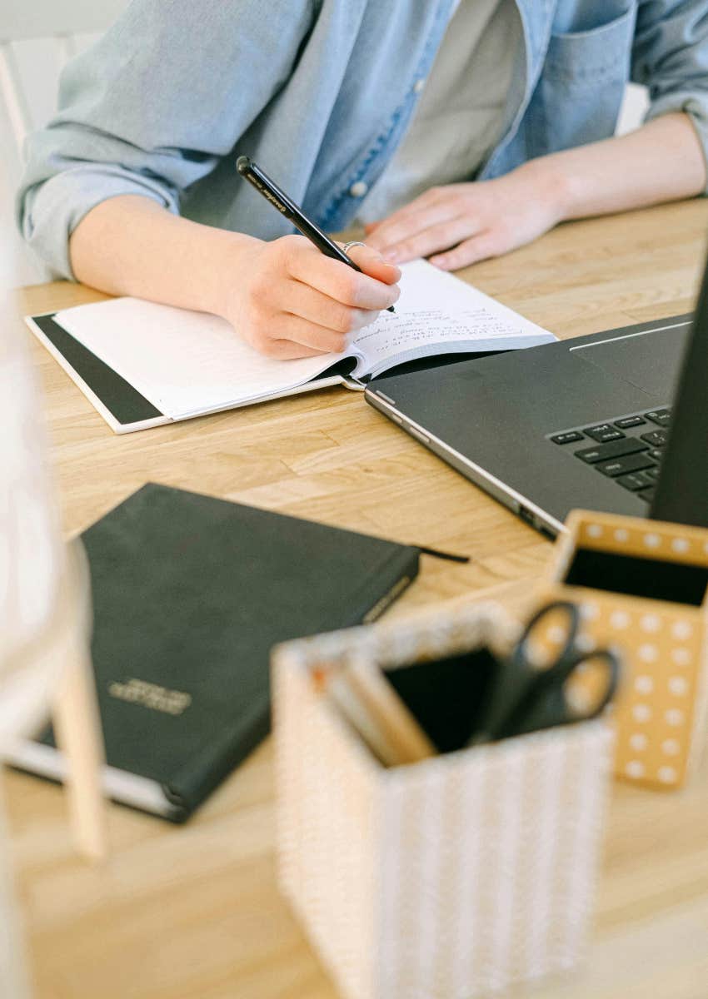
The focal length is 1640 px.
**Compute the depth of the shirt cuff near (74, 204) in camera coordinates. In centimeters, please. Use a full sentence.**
The z-distance from the camera to the shirt cuff near (74, 204) is 109.0 centimeters.

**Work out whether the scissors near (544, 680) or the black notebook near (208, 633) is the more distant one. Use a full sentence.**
Between the scissors near (544, 680) and the black notebook near (208, 633), the object deeper in the scene is the black notebook.

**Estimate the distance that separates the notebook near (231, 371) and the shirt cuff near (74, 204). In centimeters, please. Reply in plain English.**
Straight-line distance, the notebook near (231, 371) to the shirt cuff near (74, 204): 23.2 centimeters.

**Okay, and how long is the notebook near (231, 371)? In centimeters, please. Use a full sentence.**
In real life, the notebook near (231, 371) is about 28.0 centimeters long.

